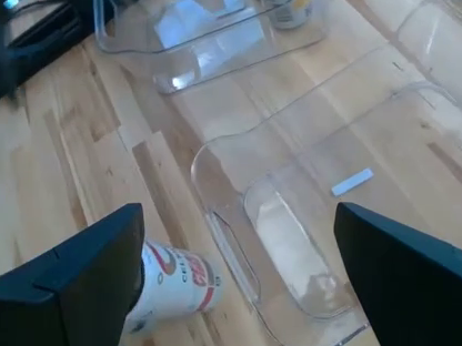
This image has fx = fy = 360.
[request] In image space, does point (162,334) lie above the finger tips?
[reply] No
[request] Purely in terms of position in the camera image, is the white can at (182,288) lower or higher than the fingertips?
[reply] Lower
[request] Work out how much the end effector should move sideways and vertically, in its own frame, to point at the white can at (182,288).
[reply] 31 millimetres to the left / 130 millimetres down
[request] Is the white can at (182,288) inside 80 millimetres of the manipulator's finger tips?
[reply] No
